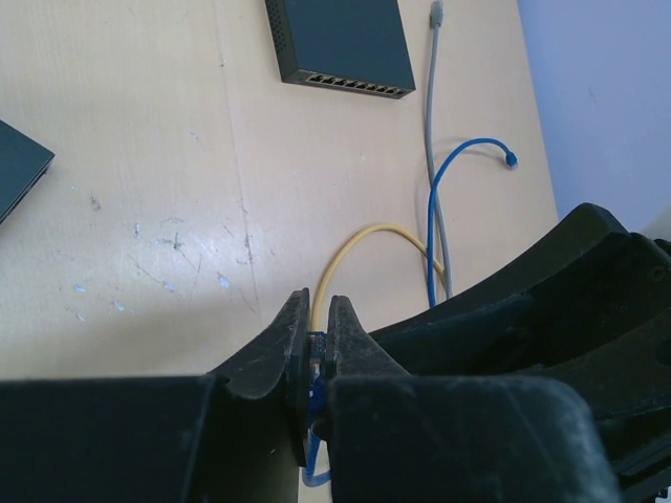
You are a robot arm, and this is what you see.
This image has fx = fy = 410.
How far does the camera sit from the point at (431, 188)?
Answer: I'd say 442 millimeters.
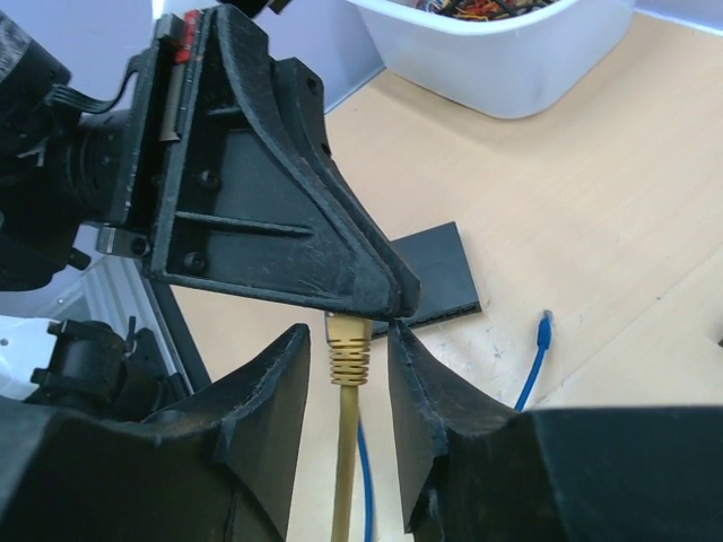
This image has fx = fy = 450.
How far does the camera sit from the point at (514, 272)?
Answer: I'd say 447 millimeters.
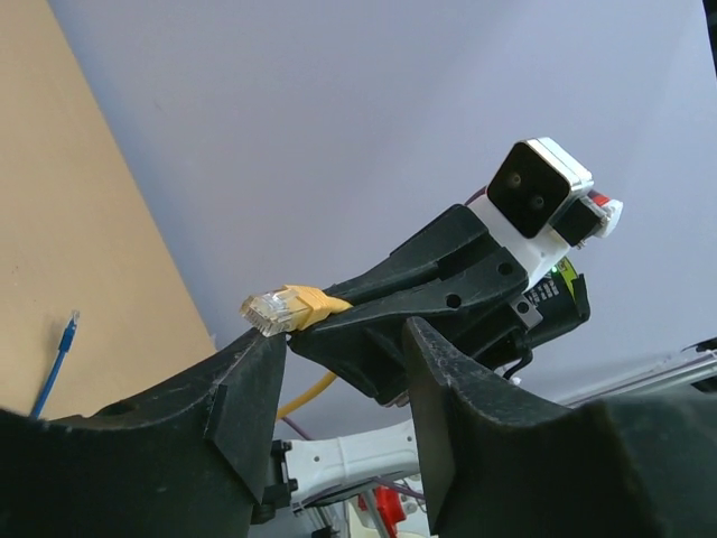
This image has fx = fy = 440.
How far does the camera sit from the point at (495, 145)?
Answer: I'd say 741 millimeters.
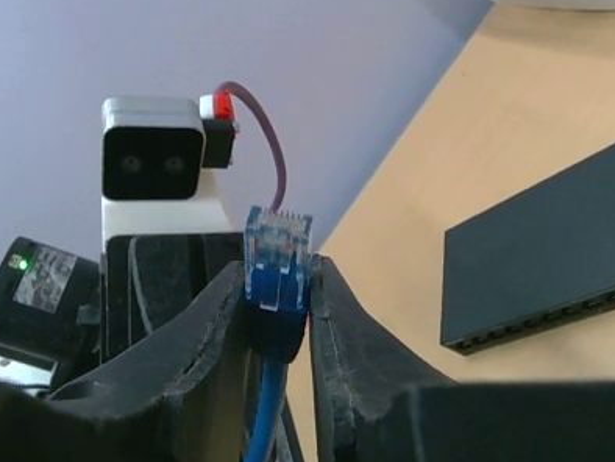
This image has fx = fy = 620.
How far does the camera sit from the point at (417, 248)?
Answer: I'd say 562 millimeters.
